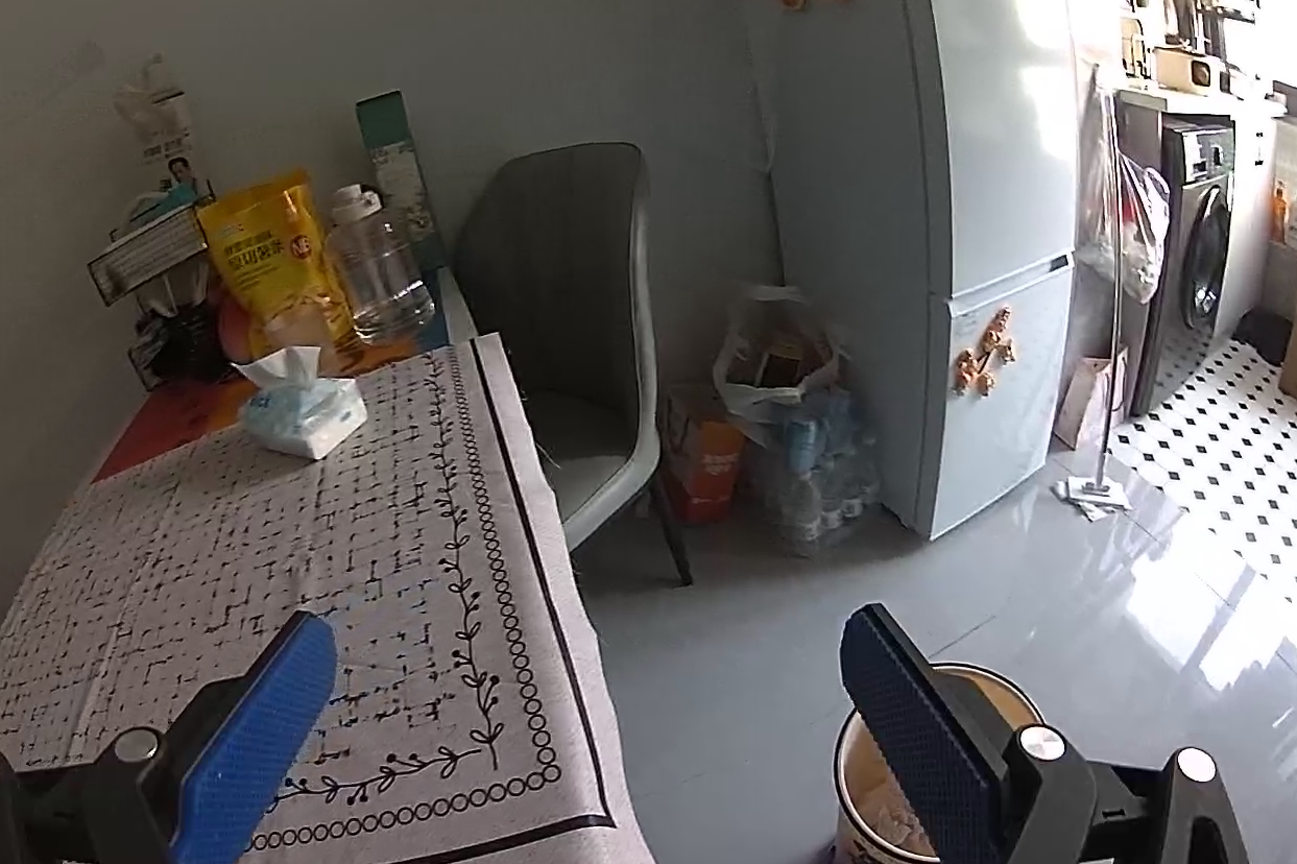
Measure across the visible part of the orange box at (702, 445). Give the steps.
True span ≈ 31.8 cm
Edges: (702, 385), (702, 522)
Span in the image = 522 - 385 = 137 px
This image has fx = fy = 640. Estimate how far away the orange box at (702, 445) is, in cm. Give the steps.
Depth = focal length × true span / span in the image = 640 × 31.8 / 137 = 148.6 cm
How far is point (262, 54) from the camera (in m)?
0.948
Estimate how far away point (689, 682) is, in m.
1.140
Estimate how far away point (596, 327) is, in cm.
106.5
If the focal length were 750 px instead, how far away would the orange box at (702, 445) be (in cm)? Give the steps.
Depth = focal length × true span / span in the image = 750 × 31.8 / 137 = 174.1 cm
